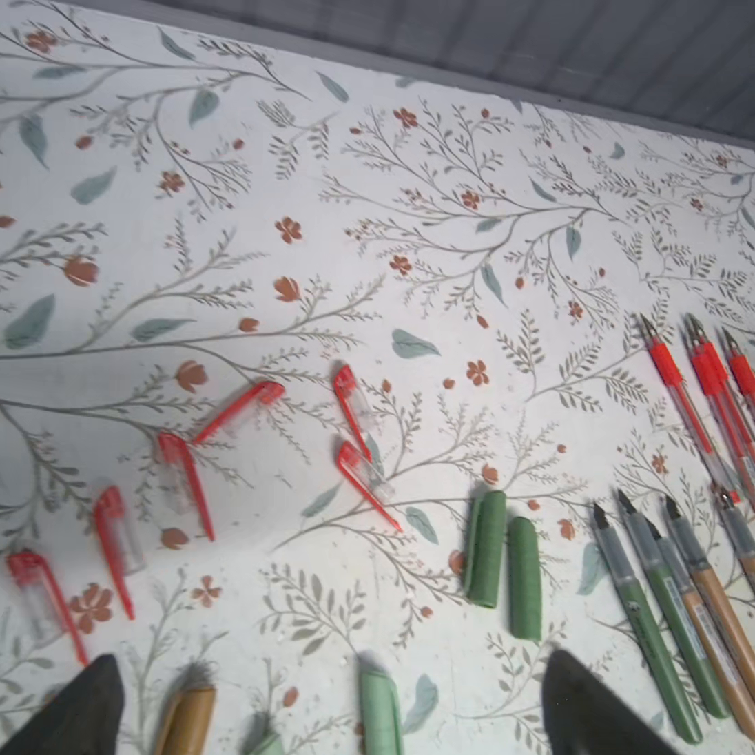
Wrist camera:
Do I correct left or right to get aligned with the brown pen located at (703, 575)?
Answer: Pretty sure it's right.
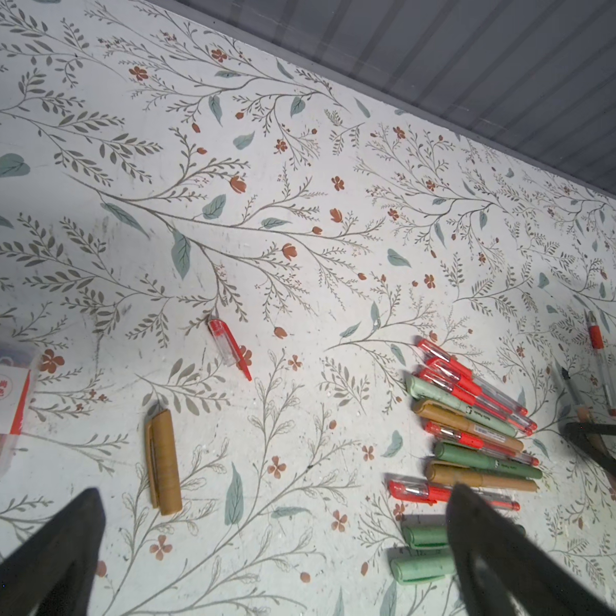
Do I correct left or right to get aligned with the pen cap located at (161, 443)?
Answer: Pretty sure it's left.
